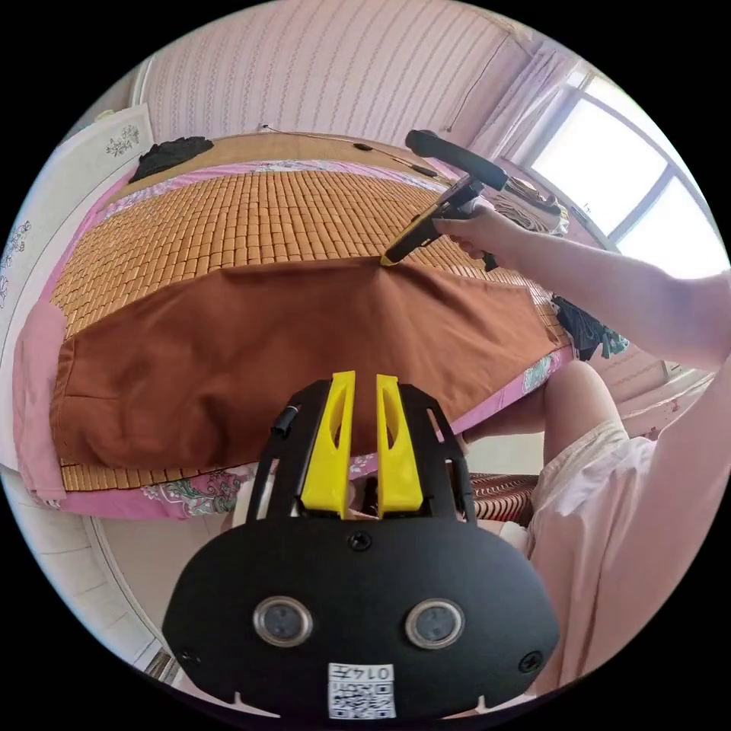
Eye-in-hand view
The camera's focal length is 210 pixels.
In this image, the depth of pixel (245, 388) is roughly 22.9 cm.
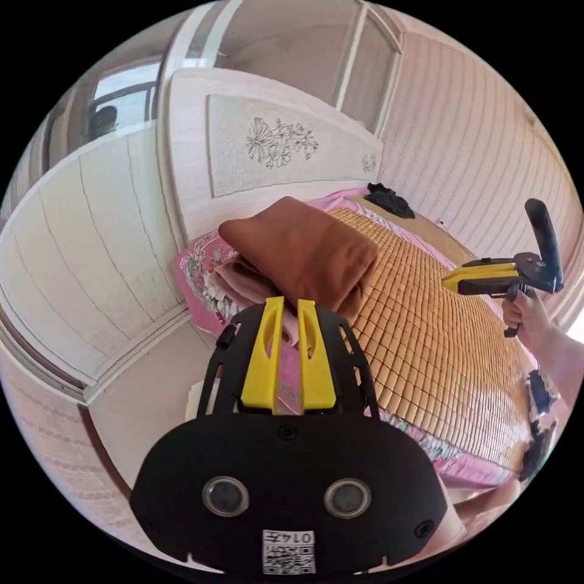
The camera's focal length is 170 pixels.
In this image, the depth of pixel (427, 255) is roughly 75.7 cm.
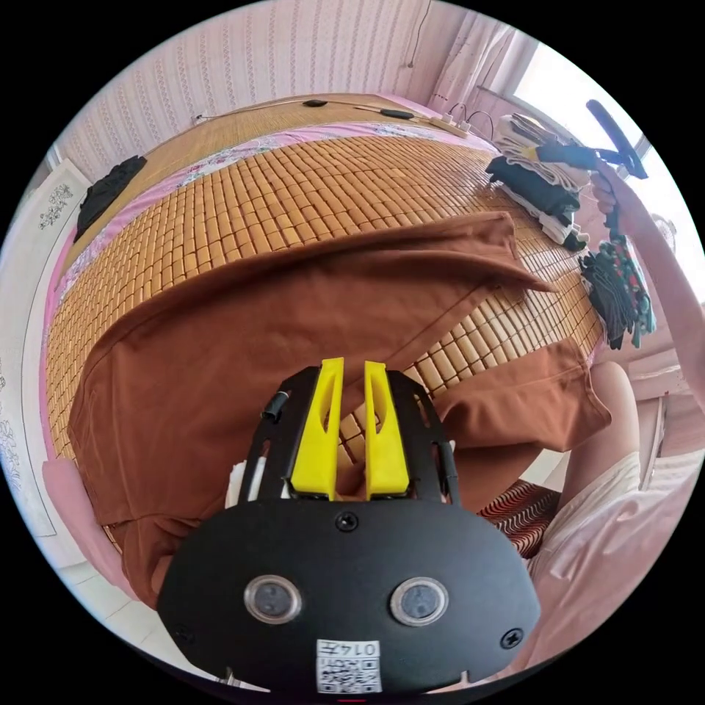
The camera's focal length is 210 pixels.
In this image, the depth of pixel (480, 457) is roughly 22.3 cm.
